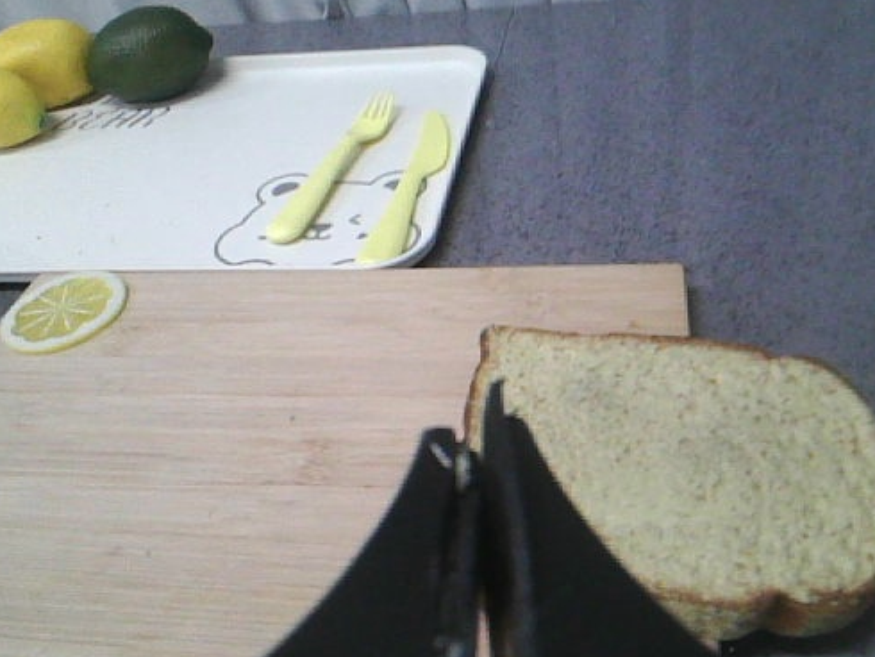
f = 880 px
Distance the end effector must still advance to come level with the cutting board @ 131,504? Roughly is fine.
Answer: 18 centimeters
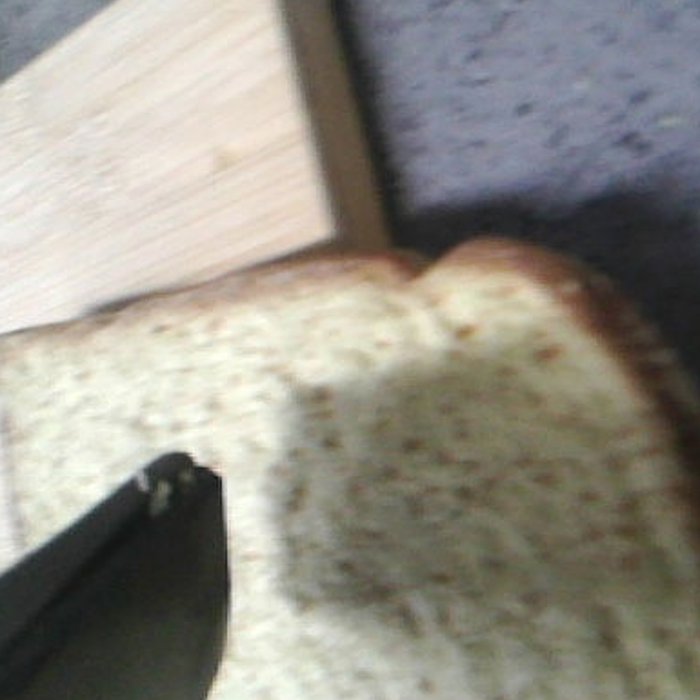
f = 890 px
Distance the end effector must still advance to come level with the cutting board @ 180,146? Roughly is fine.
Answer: 8 centimeters
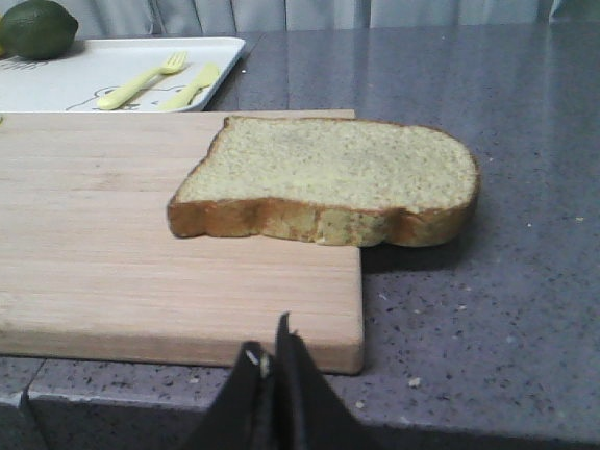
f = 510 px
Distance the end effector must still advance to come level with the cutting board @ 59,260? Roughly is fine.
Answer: 12 centimeters
